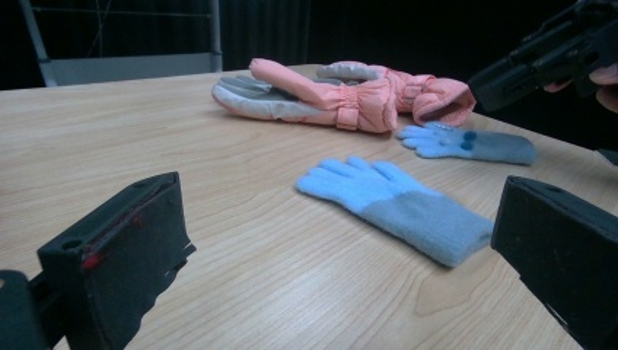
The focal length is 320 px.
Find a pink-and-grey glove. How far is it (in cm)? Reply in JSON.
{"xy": [284, 96], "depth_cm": 34.8}
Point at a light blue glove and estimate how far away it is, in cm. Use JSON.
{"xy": [439, 142], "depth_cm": 33.1}
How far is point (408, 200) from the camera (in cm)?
21.9
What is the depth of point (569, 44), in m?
0.247
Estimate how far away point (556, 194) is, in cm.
7.5
